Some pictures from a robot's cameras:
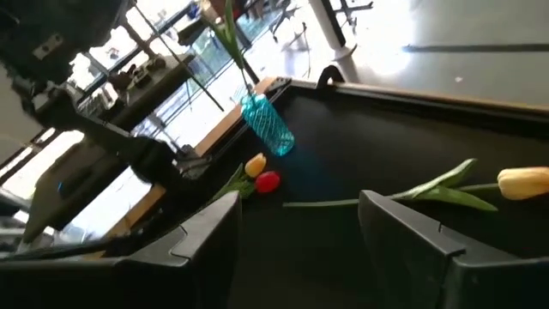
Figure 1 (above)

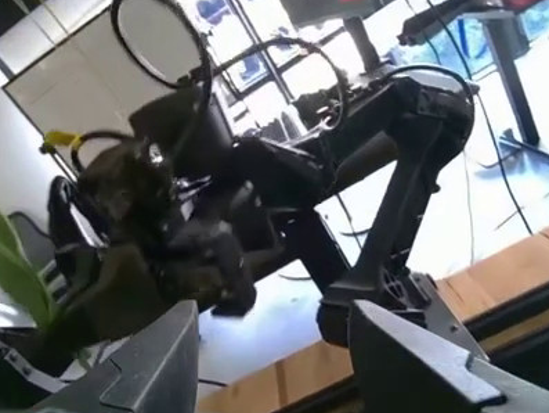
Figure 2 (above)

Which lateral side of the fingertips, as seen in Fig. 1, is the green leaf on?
Right
